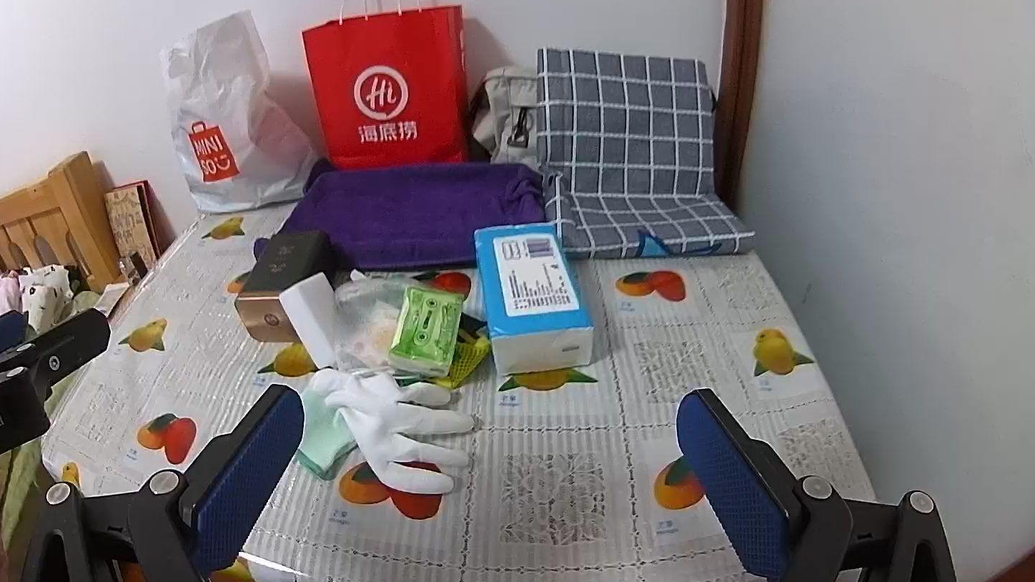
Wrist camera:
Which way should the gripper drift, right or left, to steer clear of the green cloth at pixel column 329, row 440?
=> right
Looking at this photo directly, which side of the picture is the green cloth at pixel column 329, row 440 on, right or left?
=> left
